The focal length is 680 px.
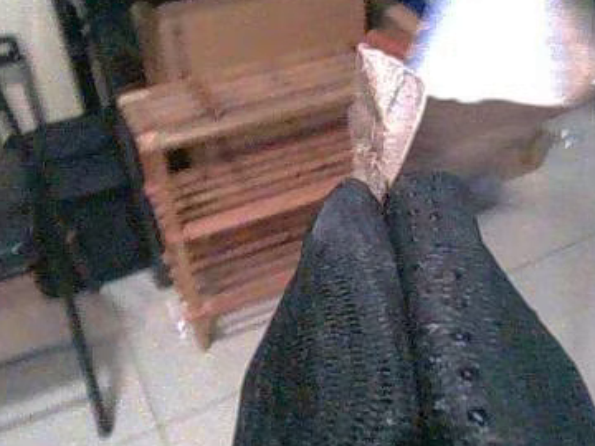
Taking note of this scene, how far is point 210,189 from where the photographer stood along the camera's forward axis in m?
1.264

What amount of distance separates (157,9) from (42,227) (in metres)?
0.436

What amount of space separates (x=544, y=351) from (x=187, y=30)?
122.7 cm

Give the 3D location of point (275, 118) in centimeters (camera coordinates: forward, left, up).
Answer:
(108.9, 3.6, 17.2)

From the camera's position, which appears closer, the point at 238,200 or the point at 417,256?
the point at 417,256

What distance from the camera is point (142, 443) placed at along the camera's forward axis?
110.2 cm

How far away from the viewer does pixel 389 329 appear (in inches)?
2.55

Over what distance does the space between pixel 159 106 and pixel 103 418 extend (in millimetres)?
519

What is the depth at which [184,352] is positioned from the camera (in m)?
1.246

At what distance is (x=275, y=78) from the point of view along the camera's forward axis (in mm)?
1205

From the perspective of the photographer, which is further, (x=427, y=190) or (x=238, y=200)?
(x=238, y=200)

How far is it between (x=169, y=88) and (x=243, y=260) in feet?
1.241

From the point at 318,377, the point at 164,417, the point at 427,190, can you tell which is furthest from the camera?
the point at 164,417

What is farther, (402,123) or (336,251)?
(402,123)

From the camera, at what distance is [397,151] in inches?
3.88

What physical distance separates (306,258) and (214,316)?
1160mm

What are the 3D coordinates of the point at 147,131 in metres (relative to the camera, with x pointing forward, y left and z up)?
(1.084, 0.241, 0.149)

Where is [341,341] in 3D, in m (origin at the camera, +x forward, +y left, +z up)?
(0.064, -0.004, -0.011)

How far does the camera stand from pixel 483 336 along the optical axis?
6.4 centimetres

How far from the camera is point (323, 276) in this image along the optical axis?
0.071 metres

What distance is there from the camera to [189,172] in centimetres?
129.4

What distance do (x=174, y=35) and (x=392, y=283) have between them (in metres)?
1.217

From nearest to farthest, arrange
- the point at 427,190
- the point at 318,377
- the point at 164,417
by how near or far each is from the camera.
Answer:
the point at 318,377 → the point at 427,190 → the point at 164,417
